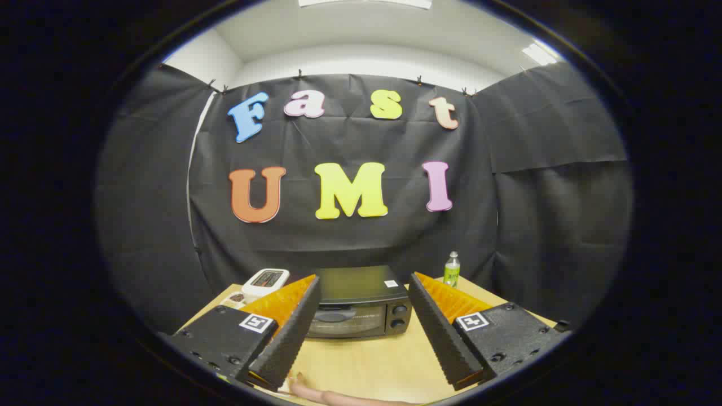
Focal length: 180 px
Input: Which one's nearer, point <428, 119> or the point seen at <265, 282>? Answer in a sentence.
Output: The point seen at <265, 282> sits closer.
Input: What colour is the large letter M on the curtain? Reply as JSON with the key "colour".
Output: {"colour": "yellow"}
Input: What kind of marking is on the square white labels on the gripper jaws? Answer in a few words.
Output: A black-and-white square marker pattern
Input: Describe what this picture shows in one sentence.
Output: A fisheye view past two gripper jaws shows a black toaster oven on a light wooden table, with a bottle nearby and colourful letters spelling "Fast UMI" on a black curtain behind.
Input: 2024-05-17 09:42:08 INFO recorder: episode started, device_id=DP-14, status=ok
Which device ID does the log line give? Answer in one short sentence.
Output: The device ID is DP-14.
